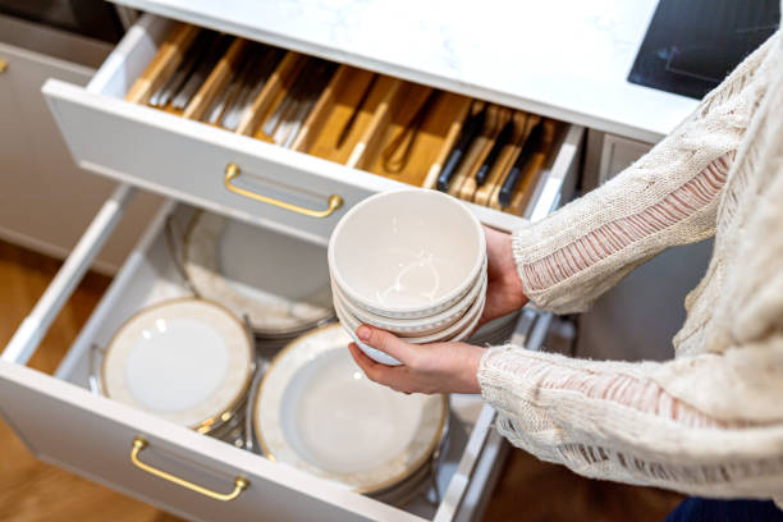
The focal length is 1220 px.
1. From this vantage point, how far off is the stacked plate at (347, 420)?
Options: 4 feet | 6 feet
6 feet
2. So how far away from us is the wooden cutlery organizer in this picture?
Options: 10 feet | 6 feet
6 feet
3. Check whether the distance from the camera to the knife at (521, 164) exceeds 12 feet.
Options: No | Yes
No
4. What's the camera's distance to the open drawer at (255, 160)?
Options: 37 feet | 5 feet | 10 feet | 19 feet
5 feet
5. What distance is the point at (243, 402) from the camera at?
Options: 3 feet | 6 feet | 13 feet
6 feet
6. What's the depth to the point at (243, 239)?
Options: 7 feet | 13 feet | 27 feet
7 feet
7. Quick check: how far is the open drawer at (255, 160) from the knife at (521, 164)?
Options: 2 feet | 1 foot
1 foot
